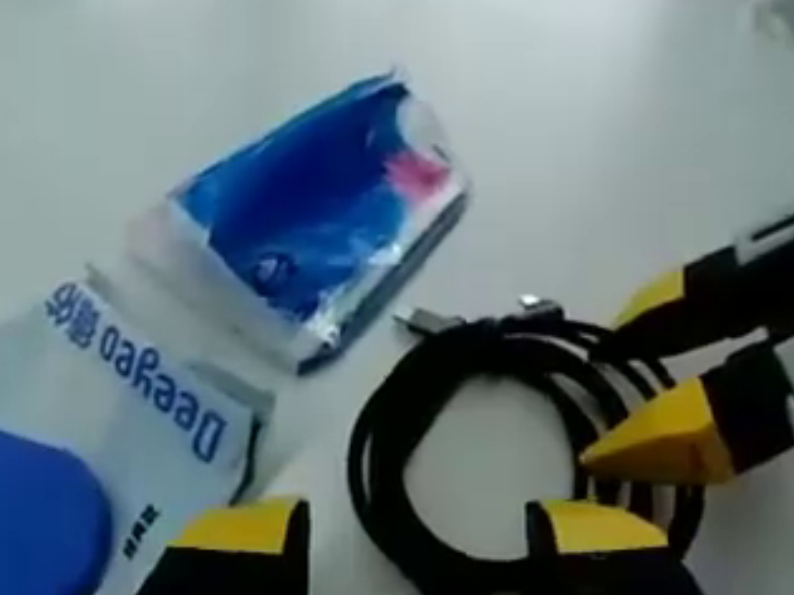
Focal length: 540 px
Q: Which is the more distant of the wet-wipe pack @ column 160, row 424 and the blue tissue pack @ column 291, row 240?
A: The blue tissue pack
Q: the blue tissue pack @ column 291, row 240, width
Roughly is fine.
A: 3 inches
